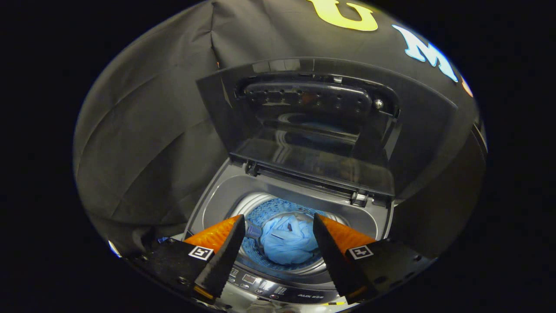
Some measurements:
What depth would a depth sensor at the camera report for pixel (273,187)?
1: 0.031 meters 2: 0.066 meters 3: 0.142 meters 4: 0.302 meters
4
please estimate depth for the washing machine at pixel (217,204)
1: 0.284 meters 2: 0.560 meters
1
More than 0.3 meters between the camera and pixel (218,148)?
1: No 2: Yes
2
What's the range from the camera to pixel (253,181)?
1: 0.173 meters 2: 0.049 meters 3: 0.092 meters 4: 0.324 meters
4
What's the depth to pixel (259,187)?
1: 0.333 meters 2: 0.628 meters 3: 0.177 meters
1
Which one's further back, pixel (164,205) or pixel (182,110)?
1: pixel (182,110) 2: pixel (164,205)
2
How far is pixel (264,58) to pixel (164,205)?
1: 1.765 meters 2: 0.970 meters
2
